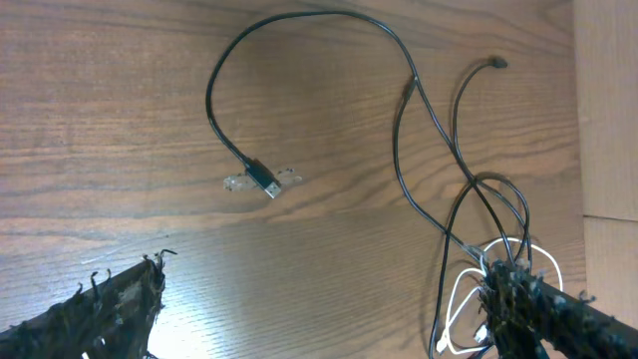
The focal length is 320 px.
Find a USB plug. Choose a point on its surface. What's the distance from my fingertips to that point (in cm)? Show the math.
Where the fingertips would meet: at (314, 296), depth ~ 9.5 cm
USB plug: at (262, 176), depth ~ 33.2 cm
Ahead = object depth - fingertip depth = 33.2 - 9.5 = 23.7 cm
Right of the fingertips ~ -5.4 cm
Down from the fingertips ~ -3.7 cm
Total distance = sqrt(ahead**2 + right**2 + down**2) = sqrt(23.7**2 + (-5.4)**2 + (-3.7)**2) = 24.6 cm
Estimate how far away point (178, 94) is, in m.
0.31
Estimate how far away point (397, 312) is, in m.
0.40
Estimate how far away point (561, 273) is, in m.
0.50
